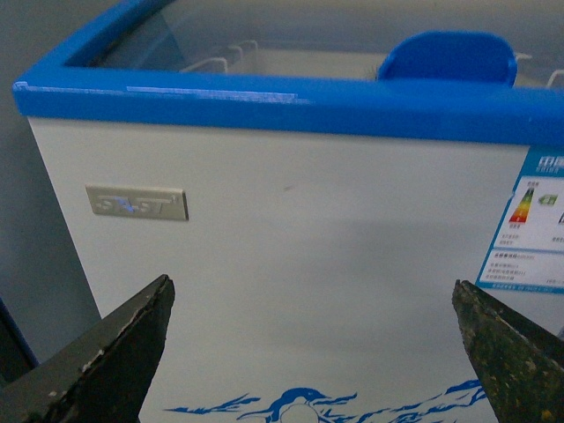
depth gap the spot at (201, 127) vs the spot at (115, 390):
15 centimeters.
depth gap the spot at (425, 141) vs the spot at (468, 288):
12 centimeters.
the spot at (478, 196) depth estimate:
23 centimeters.
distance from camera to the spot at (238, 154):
23 centimeters.
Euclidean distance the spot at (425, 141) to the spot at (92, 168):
22 centimeters.
